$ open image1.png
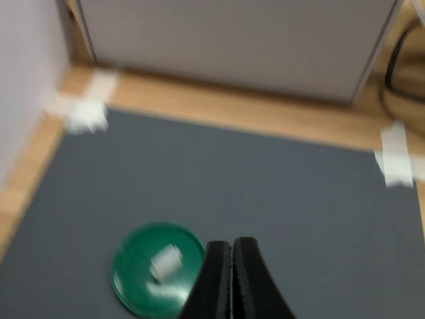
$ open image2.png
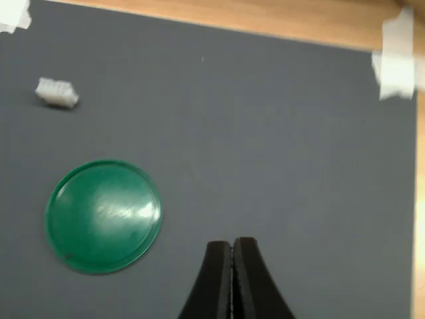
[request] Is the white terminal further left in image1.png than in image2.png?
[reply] No.
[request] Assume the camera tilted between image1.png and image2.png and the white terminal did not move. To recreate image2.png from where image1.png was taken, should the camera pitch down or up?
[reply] Down.
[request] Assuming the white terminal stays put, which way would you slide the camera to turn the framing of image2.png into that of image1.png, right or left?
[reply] Left.
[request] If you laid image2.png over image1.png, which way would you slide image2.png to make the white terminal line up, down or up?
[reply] Down.
